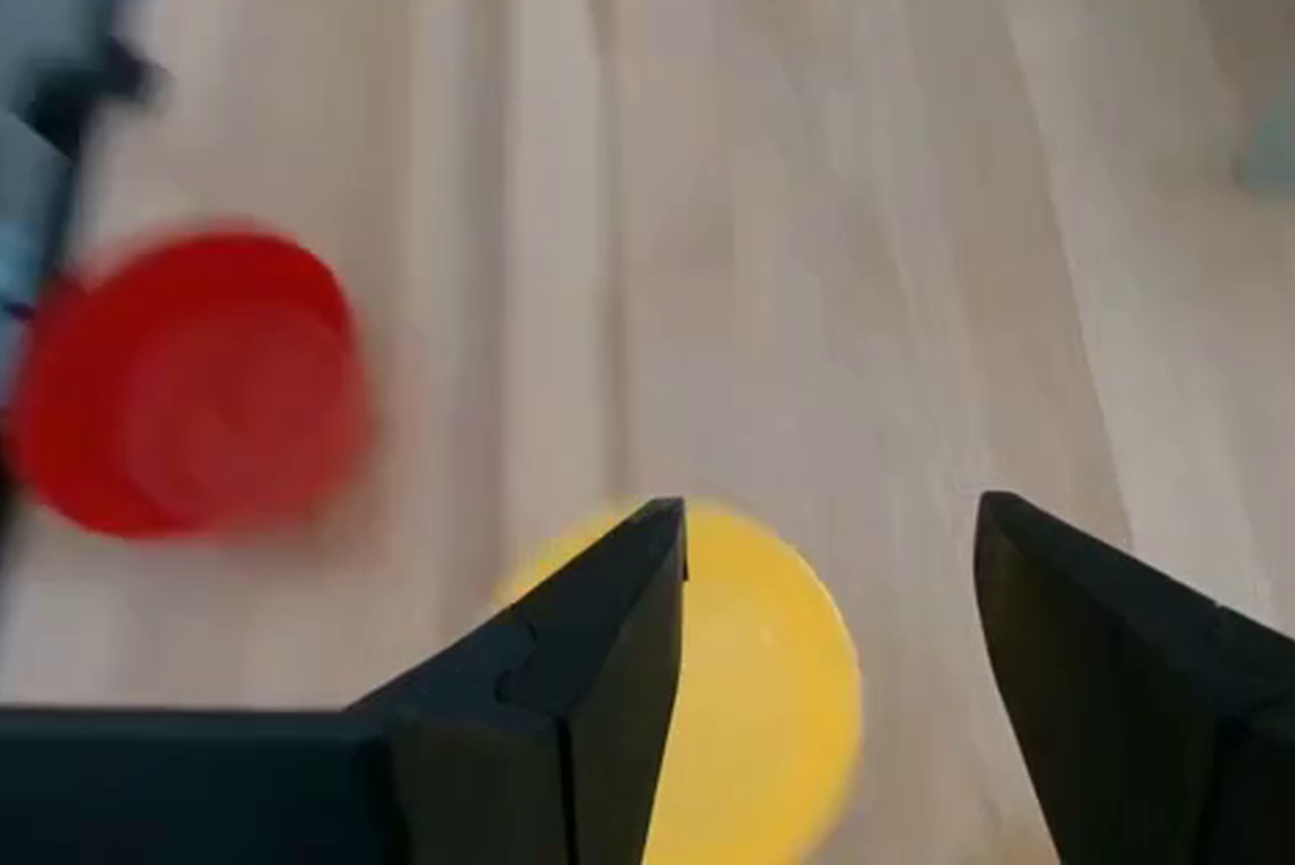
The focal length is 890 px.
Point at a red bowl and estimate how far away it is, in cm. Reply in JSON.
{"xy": [186, 386], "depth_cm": 34.7}
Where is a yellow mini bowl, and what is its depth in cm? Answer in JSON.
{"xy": [712, 669], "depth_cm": 30.8}
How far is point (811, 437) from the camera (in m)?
0.344
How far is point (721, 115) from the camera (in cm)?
39.6
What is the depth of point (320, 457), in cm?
30.4
